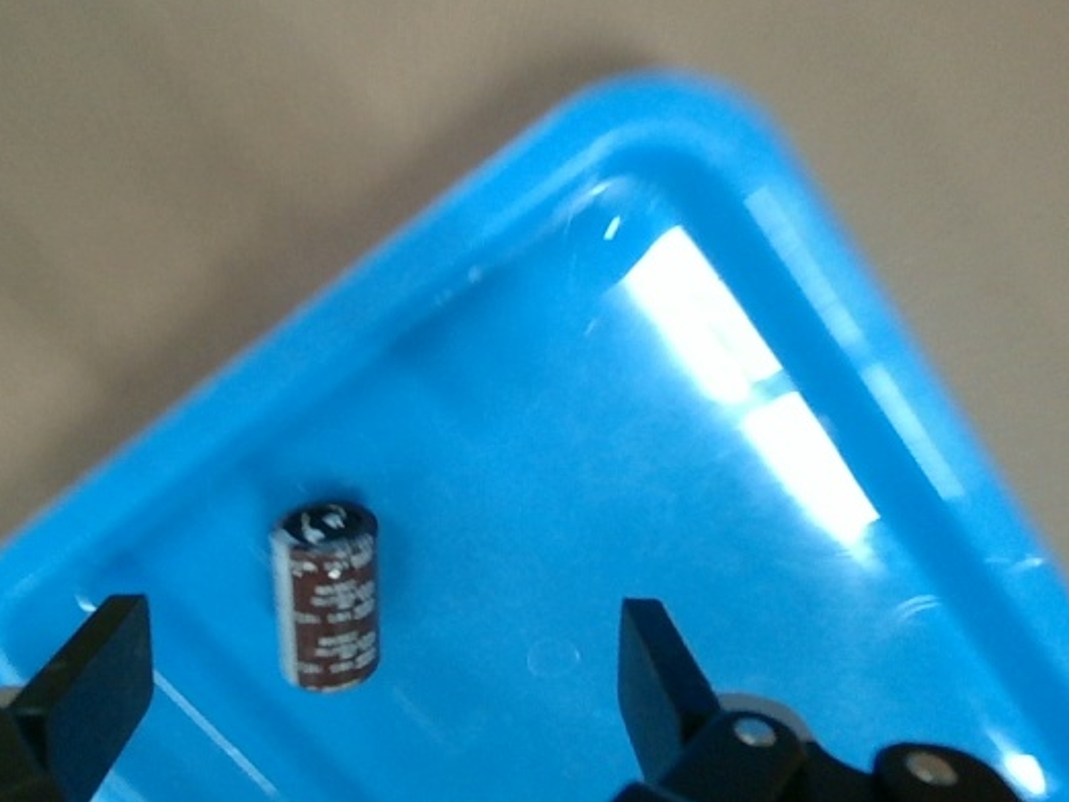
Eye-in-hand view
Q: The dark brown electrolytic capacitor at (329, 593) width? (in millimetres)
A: ~28 millimetres
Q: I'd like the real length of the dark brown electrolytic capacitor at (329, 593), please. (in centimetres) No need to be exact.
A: ~5 centimetres
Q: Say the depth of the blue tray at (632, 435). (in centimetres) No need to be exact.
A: ~22 centimetres
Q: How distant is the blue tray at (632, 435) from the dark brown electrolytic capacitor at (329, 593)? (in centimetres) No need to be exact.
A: ~9 centimetres
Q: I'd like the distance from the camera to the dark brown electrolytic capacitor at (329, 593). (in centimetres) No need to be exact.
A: ~21 centimetres
